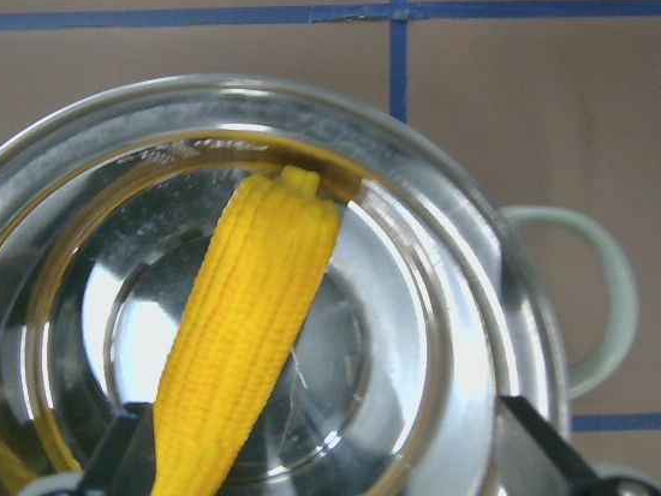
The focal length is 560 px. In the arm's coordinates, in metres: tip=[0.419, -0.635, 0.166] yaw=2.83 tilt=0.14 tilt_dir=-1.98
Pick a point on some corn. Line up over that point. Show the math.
Corn: at (272, 243)
Going straight down, the gripper lands at: (301, 329)
Offset right in the image: about -0.013 m
Offset up in the image: about 0.047 m
Image right, in the arm's axes = (cos(yaw), sin(yaw)) = (cos(2.83), sin(2.83)) = (-0.952, 0.307)
Image up, in the arm's axes = (-sin(yaw), cos(yaw)) = (-0.307, -0.952)
Move = offset right * image right + offset up * image up = -0.013 * (-0.952, 0.307) + 0.047 * (-0.307, -0.952) = (-0.002, -0.049) m
New position = tip + move = (0.419, -0.635) + (-0.002, -0.049) = (0.417, -0.684) m
Length of the move = sqrt((-0.002)^2 + (-0.049)^2) = 0.049 m
Lined up already (within 0.02 m)? 0.049 >= 0.02, so no
